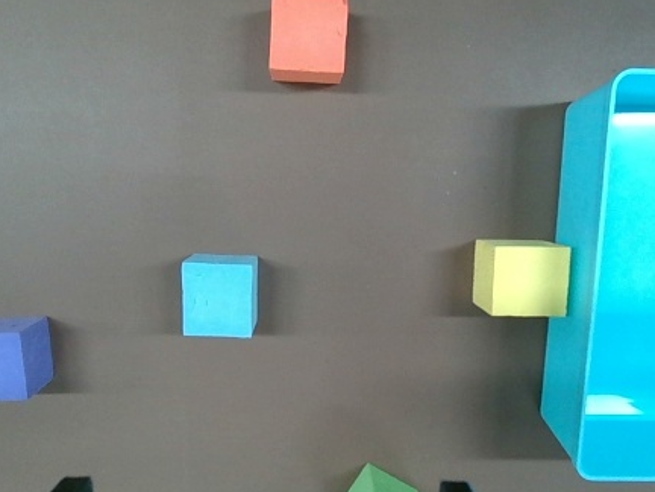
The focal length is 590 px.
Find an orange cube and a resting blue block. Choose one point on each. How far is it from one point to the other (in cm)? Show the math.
Orange cube: pixel (308, 35), depth: about 45.6 cm
Resting blue block: pixel (0, 360), depth: about 49.8 cm
Offset across the image: about 36.9 cm
Depth offset = 49.8 - 45.6 = 4.2 cm
Total distance = sqrt(offset across the image^2 + depth offset^2) = sqrt(36.9^2 + 4.2^2) = 37.1 cm
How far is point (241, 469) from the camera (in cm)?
58.1
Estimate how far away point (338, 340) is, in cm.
55.9
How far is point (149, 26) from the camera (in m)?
0.509
